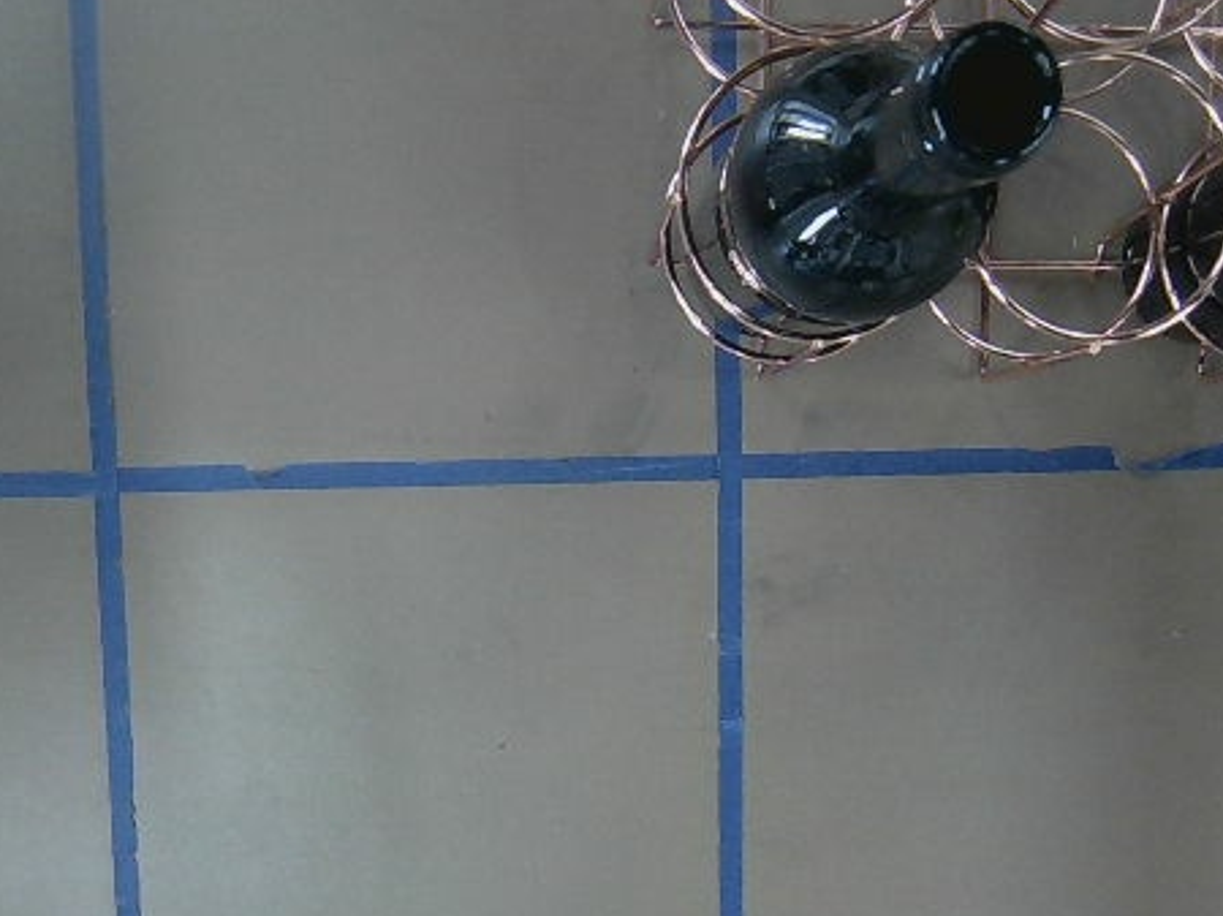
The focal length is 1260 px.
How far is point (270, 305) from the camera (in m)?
0.49
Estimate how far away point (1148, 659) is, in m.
0.51
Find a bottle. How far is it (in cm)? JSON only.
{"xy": [871, 156], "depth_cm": 29.3}
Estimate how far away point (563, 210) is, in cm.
48.7
